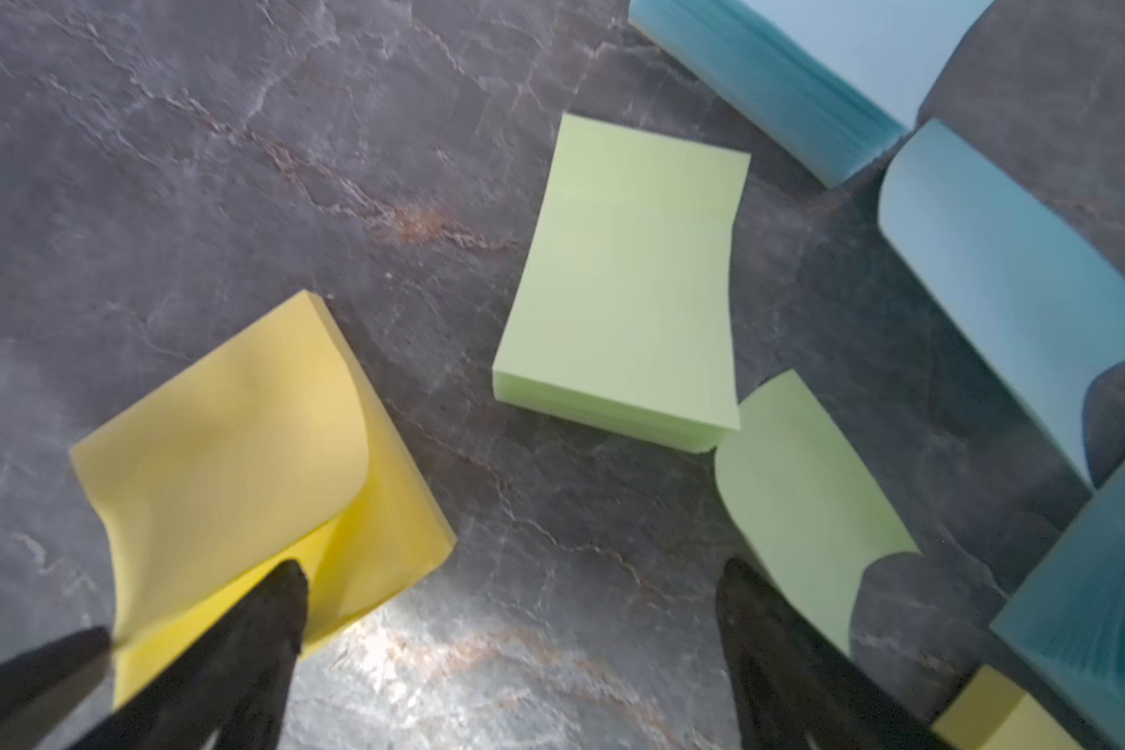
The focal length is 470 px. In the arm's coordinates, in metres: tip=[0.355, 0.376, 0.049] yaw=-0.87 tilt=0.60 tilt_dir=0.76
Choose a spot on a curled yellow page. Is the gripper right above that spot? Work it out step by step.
Curled yellow page: at (366, 529)
Spot straight below the gripper: (514, 539)
Gap right in the picture ≈ -0.036 m
Gap up in the picture ≈ 0.007 m
Picture right, in the arm's axes = (cos(yaw), sin(yaw)) = (cos(-0.87), sin(-0.87)) = (0.645, -0.764)
Picture up, in the arm's axes = (-sin(yaw), cos(yaw)) = (0.764, 0.645)
Move = gap right × picture right + gap up × picture up = -0.036 × (0.645, -0.764) + 0.007 × (0.764, 0.645) = (-0.018, 0.032) m
New position = tip + move = (0.355, 0.376) + (-0.018, 0.032) = (0.337, 0.408) m
Distance to move = √((-0.018)² + 0.032²) = 0.037 m
Lined up (within 0.02 m)? 0.037 ≥ 0.02, so no
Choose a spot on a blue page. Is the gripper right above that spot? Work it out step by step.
Blue page: at (1051, 314)
Spot straight below the gripper: (514, 539)
Gap right in the picture ≈ 0.144 m
Gap up in the picture ≈ 0.058 m
Picture right, in the arm's axes = (cos(yaw), sin(yaw)) = (cos(-0.87), sin(-0.87)) = (0.645, -0.764)
Picture up, in the arm's axes = (-sin(yaw), cos(yaw)) = (0.764, 0.645)
Move = gap right × picture right + gap up × picture up = 0.144 × (0.645, -0.764) + 0.058 × (0.764, 0.645) = (0.137, -0.073) m
New position = tip + move = (0.355, 0.376) + (0.137, -0.073) = (0.492, 0.303) m
Distance to move = √(0.137² + (-0.073)²) = 0.155 m
Lined up (within 0.02 m)? 0.155 ≥ 0.02, so no
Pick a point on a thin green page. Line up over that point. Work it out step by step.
Thin green page: at (810, 508)
Spot straight below the gripper: (514, 539)
Gap right in the picture ≈ 0.080 m
Gap up in the picture ≈ 0.010 m
Picture right, in the arm's axes = (cos(yaw), sin(yaw)) = (cos(-0.87), sin(-0.87)) = (0.645, -0.764)
Picture up, in the arm's axes = (-sin(yaw), cos(yaw)) = (0.764, 0.645)
Move = gap right × picture right + gap up × picture up = 0.080 × (0.645, -0.764) + 0.010 × (0.764, 0.645) = (0.059, -0.055) m
New position = tip + move = (0.355, 0.376) + (0.059, -0.055) = (0.414, 0.321) m
Distance to move = √(0.059² + (-0.055)²) = 0.081 m
Lined up to begin with (within 0.02 m)? 0.081 ≥ 0.02, so no
